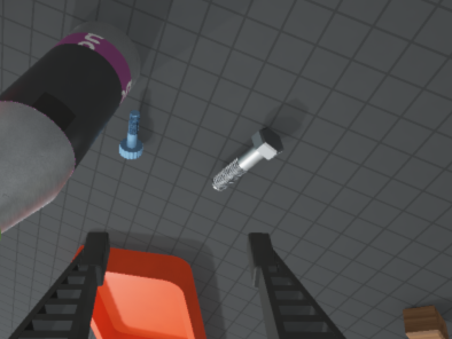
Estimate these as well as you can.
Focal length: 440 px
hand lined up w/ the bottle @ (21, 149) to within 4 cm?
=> no
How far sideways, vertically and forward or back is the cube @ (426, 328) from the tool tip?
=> Approximately 15.8 cm to the right, 13.2 cm down and 6.7 cm forward.
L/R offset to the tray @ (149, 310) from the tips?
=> Best guess: 2.6 cm to the left.
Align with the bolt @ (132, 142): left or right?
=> I'd say left.
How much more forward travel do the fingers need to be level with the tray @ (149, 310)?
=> About 14.8 cm, forward only.
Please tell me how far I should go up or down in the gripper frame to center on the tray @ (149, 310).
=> Jog 21.3 cm down.
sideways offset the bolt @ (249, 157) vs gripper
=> Maybe 3.9 cm to the right.
